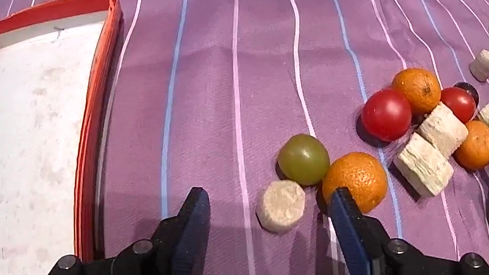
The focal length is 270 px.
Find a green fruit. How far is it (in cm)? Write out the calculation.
Position in the image: (304, 160)
Edges: (281, 148), (327, 171)
Size in pixels = sqrt((327 - 281)^2 + (171 - 148)^2) = 51 px
Physical size: about 2.6 cm
Depth = focal length * physical size / size in pixels = 270 * 2.6 / 51 = 13.8 cm
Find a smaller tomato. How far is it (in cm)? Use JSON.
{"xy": [456, 98], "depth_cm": 16.1}
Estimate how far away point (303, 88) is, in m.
0.176
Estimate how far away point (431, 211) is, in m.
0.146
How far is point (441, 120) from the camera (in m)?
0.149
